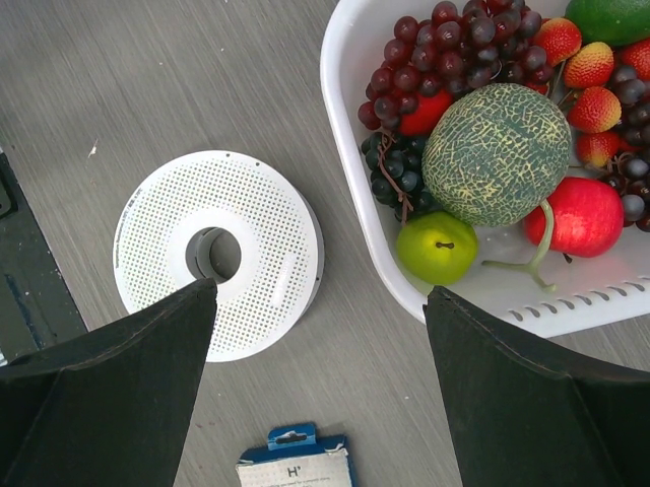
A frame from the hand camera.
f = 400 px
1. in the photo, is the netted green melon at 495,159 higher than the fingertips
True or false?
True
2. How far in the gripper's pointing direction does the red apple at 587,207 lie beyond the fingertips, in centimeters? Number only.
15.6
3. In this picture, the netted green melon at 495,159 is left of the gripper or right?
right
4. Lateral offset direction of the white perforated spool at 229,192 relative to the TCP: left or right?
left
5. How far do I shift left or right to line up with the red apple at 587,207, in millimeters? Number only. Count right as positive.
+223
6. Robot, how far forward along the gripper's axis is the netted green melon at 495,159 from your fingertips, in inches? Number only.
6.2
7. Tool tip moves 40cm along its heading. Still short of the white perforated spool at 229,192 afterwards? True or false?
False
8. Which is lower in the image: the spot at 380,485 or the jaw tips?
The spot at 380,485
